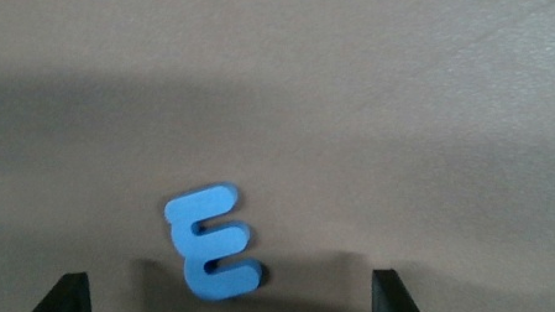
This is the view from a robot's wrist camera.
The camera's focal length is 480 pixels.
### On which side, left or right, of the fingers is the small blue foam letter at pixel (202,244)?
Relative to the end effector, the small blue foam letter at pixel (202,244) falls on the left.

